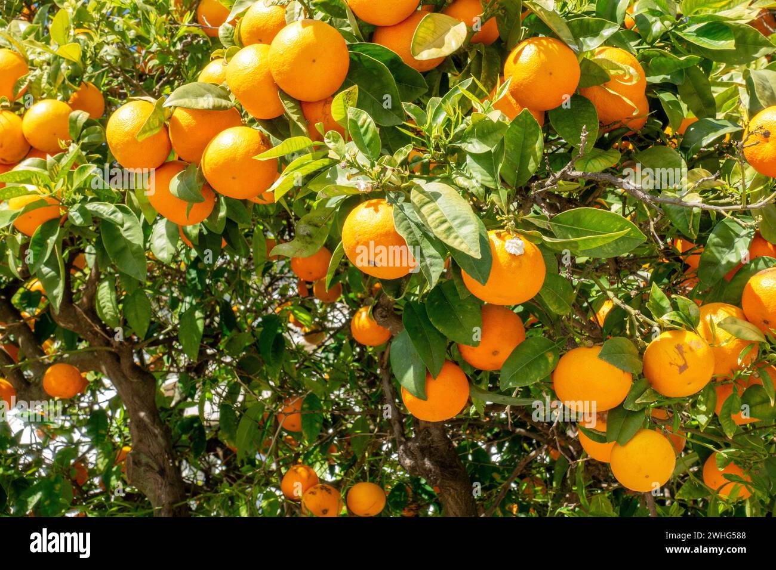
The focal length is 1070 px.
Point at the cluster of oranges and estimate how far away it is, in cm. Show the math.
Pixel: (329, 495)
Edge pixels: (280, 484), (384, 505)
Span in pixels = √((384 − 280)² + (505 − 484)²) = 106 px
Physical span ≈ 15.6 cm
Depth = focal length × physical span / span in pixels = 1070 × 15.6 / 106 = 157.5 cm
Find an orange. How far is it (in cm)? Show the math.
Pixel: (509, 270)
Edge pixels: (487, 301), (530, 242)
Span in pixels = √((530 − 487)² + (301 − 242)²) = 73 px
Physical span ≈ 7.2 cm
Depth = focal length × physical span / span in pixels = 1070 × 7.2 / 73 = 105.5 cm
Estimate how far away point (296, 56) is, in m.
1.073
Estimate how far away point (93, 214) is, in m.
1.265
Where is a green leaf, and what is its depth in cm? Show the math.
Pixel: (424, 337)
Edge pixels: (408, 302), (439, 374)
Span in pixels = √((439 − 408)² + (374 − 302)²) = 78 px
Physical span ≈ 8.6 cm
Depth = focal length × physical span / span in pixels = 1070 × 8.6 / 78 = 118.0 cm
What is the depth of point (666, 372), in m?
1.098
